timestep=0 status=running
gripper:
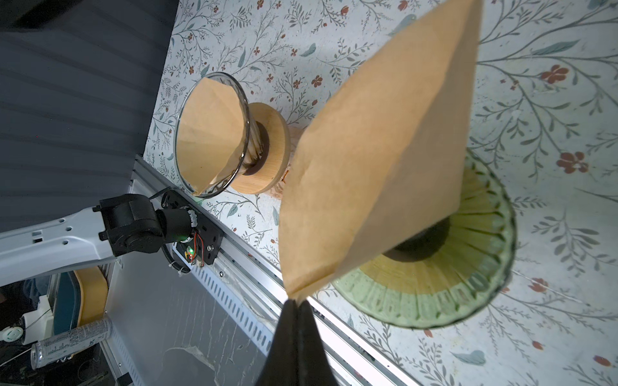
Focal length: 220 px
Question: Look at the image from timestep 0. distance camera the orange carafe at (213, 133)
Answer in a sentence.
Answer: I'd say 20.0 centimetres.

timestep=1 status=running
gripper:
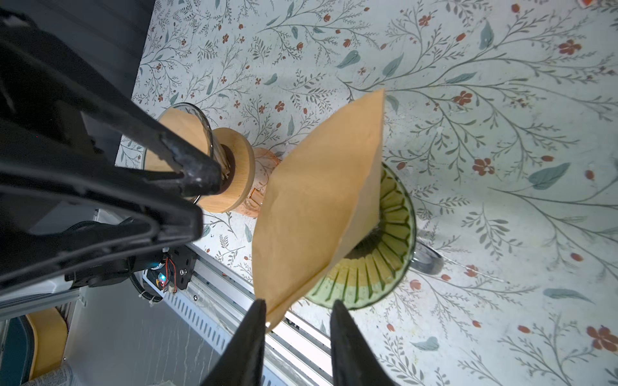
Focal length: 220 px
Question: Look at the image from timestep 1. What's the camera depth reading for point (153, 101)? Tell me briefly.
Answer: 51.2 centimetres from the camera.

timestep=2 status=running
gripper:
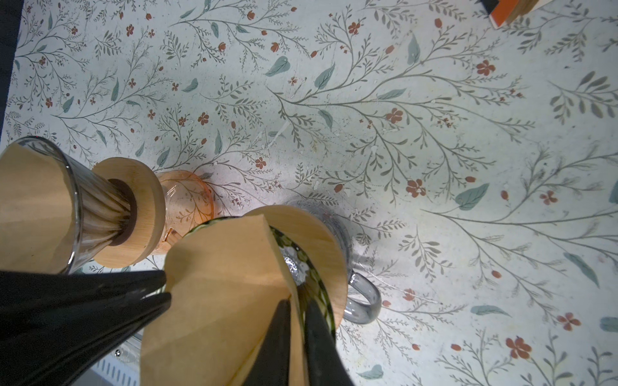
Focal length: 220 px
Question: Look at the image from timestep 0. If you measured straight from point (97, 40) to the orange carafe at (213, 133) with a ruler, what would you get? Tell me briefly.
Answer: About 51.8 centimetres, straight-line.

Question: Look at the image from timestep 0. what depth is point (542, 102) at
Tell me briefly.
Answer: 19.8 centimetres, roughly.

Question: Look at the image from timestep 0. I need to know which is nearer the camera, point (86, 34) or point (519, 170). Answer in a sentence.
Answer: Point (519, 170) is closer.

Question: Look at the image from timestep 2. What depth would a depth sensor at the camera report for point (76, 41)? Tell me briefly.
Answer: 37.1 centimetres.

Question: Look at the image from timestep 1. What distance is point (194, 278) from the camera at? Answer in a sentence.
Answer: It's about 40.8 centimetres away.

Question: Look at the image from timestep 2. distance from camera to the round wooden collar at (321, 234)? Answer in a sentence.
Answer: It's about 14.6 centimetres away.

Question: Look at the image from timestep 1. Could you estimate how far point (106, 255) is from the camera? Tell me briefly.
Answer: 7.8 centimetres from the camera.

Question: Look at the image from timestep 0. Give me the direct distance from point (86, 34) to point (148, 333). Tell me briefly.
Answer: Roughly 65.2 centimetres in a straight line.

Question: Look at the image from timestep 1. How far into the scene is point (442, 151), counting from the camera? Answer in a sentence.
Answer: That's 25.0 centimetres.

